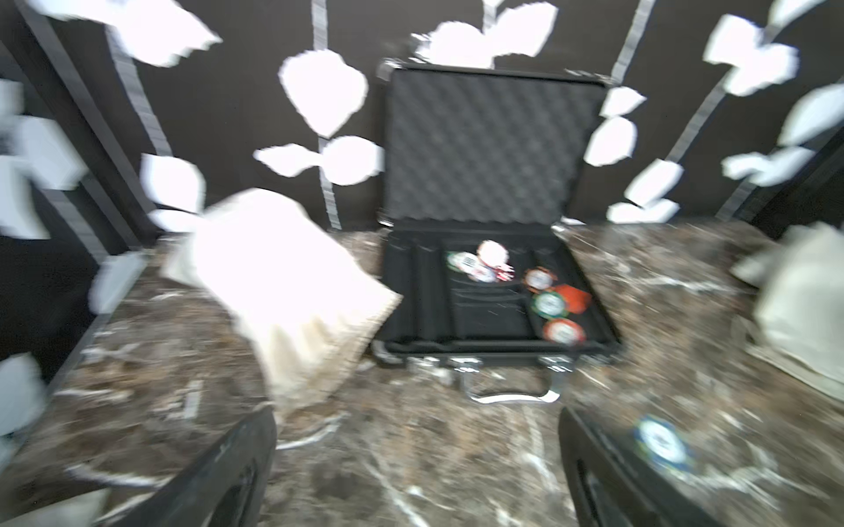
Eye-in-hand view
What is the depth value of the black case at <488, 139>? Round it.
Approx. 16 in
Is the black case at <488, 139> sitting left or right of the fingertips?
Right
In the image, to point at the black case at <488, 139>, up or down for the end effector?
Up
